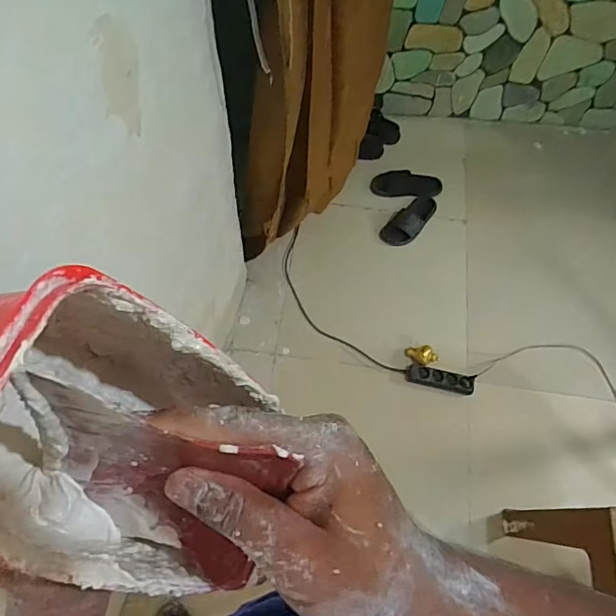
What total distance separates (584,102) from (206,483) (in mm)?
2027

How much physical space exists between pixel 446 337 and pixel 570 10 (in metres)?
1.049

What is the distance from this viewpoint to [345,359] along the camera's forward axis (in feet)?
5.061

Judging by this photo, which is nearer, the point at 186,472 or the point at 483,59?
the point at 186,472

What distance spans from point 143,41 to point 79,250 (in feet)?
0.920

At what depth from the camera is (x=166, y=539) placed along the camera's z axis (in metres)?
0.234

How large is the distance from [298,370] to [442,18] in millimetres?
1206

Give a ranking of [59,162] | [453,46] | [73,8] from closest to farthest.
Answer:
1. [73,8]
2. [59,162]
3. [453,46]

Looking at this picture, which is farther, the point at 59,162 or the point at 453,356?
the point at 453,356

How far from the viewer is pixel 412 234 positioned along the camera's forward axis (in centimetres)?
173.1

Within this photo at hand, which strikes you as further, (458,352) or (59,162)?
(458,352)

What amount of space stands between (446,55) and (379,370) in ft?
3.583

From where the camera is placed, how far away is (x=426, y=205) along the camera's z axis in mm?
1771

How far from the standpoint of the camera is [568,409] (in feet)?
5.031

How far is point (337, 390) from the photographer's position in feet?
5.022

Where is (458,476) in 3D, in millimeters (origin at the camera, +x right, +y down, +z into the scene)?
(455, 509, 1523)

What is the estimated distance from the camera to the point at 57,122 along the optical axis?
0.549m

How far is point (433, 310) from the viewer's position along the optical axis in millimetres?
1702

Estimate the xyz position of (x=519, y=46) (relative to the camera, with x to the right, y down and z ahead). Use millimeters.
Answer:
(685, -848, 1630)

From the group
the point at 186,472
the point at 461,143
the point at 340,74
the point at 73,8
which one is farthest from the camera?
the point at 461,143

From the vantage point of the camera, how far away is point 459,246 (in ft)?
5.656

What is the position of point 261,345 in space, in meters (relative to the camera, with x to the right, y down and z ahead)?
(-0.146, 0.118, 1.585)

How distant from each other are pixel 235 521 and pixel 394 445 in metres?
1.387
